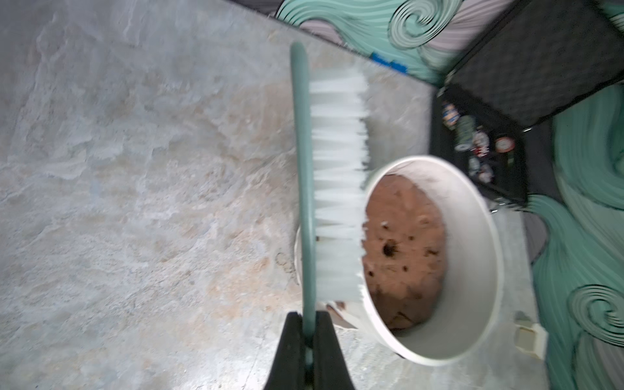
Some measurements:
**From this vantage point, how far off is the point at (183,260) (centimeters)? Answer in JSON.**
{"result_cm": 28.9}

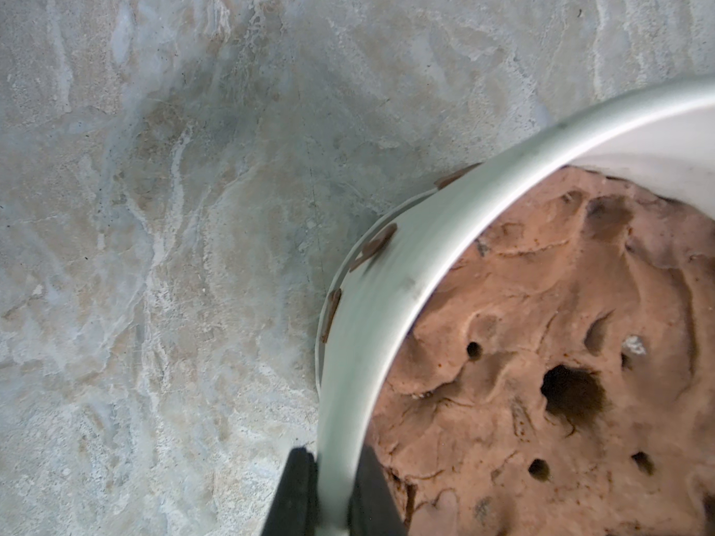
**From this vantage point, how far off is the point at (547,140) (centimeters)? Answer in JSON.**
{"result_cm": 6.9}

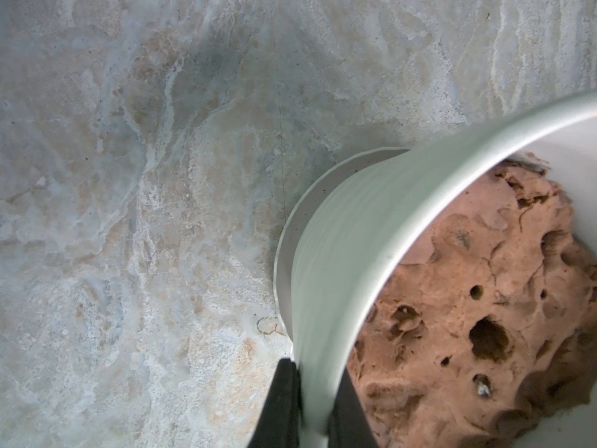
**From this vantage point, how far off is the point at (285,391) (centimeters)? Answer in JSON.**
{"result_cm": 7.4}

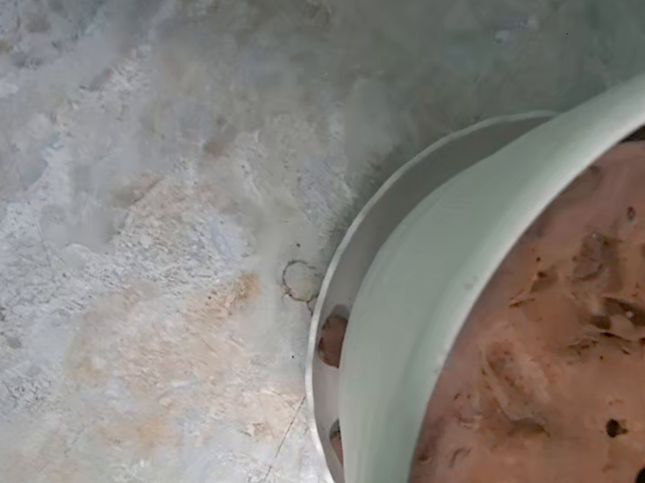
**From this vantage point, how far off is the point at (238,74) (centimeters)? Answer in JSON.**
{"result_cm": 27.5}

